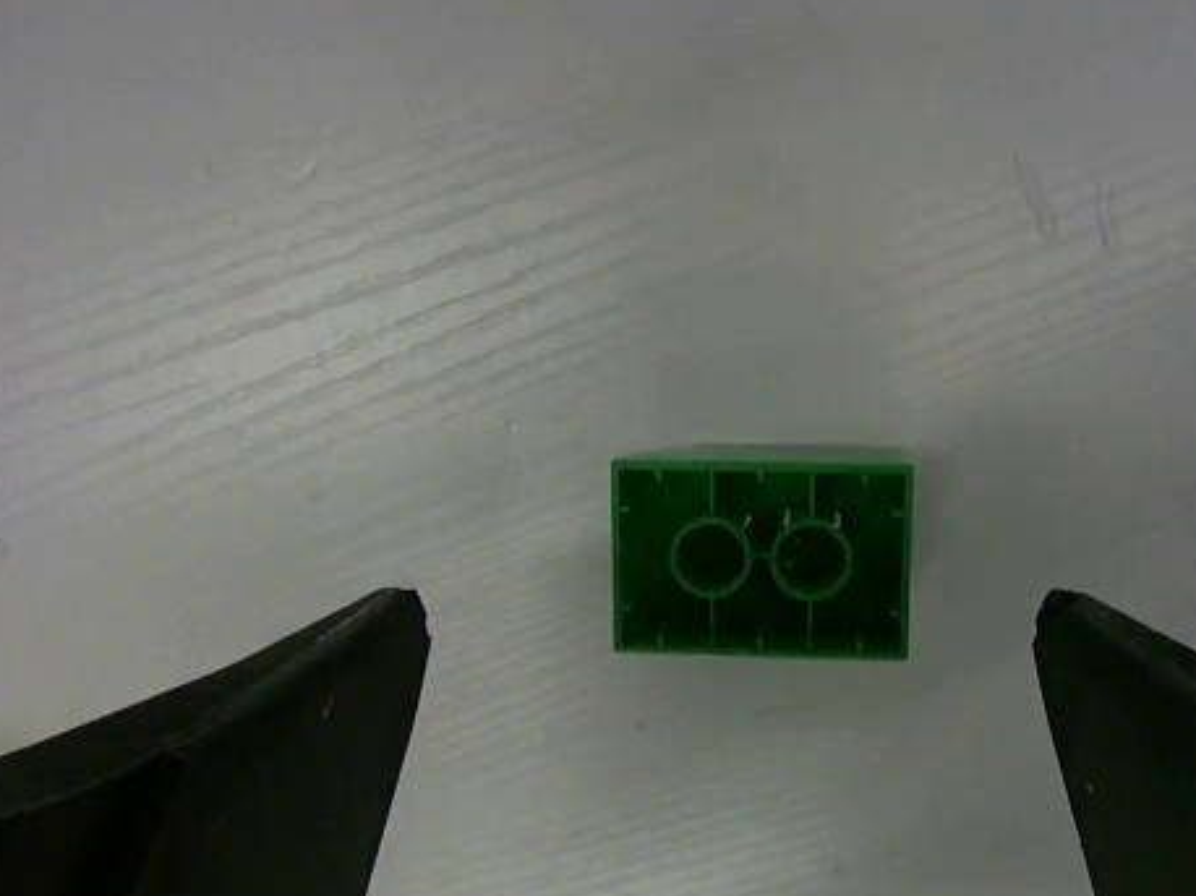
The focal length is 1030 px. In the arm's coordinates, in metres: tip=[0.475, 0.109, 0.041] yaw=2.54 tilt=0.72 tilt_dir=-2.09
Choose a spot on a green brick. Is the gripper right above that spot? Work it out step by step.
Green brick: at (748, 552)
Where the gripper would land: (734, 587)
Error right in the image: about 0.003 m
Error up in the image: about 0.007 m
Image right, in the arm's axes = (cos(yaw), sin(yaw)) = (cos(2.54), sin(2.54)) = (-0.824, 0.566)
Image up, in the arm's axes = (-sin(yaw), cos(yaw)) = (-0.566, -0.824)
Move = error right * image right + error up * image up = 0.003 * (-0.824, 0.566) + 0.007 * (-0.566, -0.824) = (-0.006, -0.004) m
Target = tip + move = (0.475, 0.109) + (-0.006, -0.004) = (0.469, 0.105) m
Distance to move = sqrt((-0.006)^2 + (-0.004)^2) = 0.007 m
Lined up (within 0.02 m)? 0.007 < 0.02, so yes
